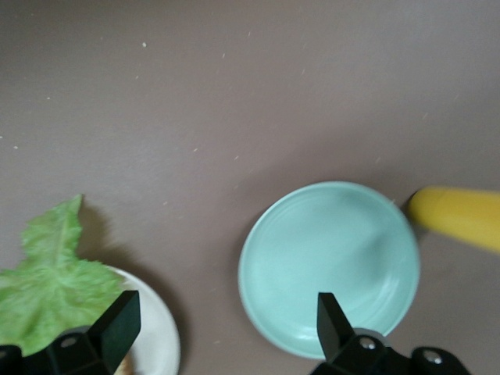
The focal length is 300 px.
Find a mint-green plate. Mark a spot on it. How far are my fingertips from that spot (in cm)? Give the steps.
Where the fingertips would meet: pixel (231, 298), depth: about 16.4 cm
Mint-green plate: pixel (328, 265), depth: about 35.2 cm
Forward = object depth - fingertip depth = 35.2 - 16.4 = 18.8 cm
Right of the fingertips: about 10.0 cm
Down from the fingertips: about 2.9 cm
Total distance = sqrt(forward^2 + right^2 + down^2) = sqrt(18.8^2 + 10.0^2 + 2.9^2) = 21.5 cm
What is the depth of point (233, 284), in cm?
35.4
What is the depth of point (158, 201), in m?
0.34
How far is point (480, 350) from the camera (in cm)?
37.4
